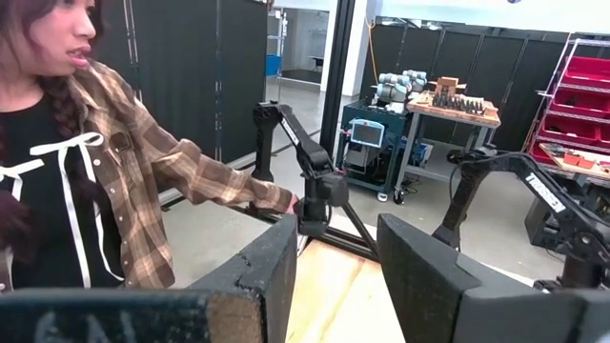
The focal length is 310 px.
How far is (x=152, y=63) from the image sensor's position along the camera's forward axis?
227.9 centimetres

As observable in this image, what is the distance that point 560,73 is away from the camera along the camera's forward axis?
11.634 ft

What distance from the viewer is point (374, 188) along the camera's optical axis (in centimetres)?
302.2

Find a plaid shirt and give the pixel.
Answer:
(143,181)

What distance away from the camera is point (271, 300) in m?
0.063

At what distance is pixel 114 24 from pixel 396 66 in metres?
3.500

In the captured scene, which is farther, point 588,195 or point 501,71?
point 501,71

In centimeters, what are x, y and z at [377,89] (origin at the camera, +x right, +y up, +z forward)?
(63.7, 74.1, 272.3)

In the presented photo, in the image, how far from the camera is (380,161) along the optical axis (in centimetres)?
307.8

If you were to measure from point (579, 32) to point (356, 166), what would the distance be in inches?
126.78

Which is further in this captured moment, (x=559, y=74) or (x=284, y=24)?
(x=284, y=24)

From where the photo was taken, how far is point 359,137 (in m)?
2.809

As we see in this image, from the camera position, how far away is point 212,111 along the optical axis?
2.955 metres

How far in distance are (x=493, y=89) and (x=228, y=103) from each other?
3276 mm

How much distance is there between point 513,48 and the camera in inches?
146.86

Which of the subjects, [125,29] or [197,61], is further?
[197,61]

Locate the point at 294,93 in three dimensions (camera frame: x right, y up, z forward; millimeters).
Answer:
(-227, 1480, 5774)

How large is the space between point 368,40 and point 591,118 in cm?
283.0
